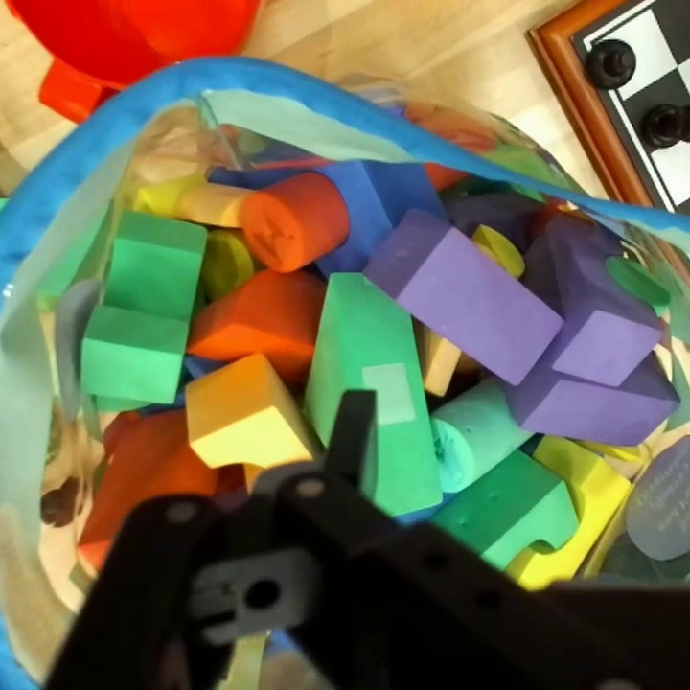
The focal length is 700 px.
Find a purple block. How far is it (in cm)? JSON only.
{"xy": [430, 269], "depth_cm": 27.1}
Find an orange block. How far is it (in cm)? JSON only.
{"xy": [261, 319], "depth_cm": 29.8}
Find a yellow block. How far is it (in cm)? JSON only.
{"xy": [541, 566], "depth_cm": 34.5}
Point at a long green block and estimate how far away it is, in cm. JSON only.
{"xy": [367, 341], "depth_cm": 30.0}
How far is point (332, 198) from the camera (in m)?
0.303
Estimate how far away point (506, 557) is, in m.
0.324
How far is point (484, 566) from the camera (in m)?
0.090
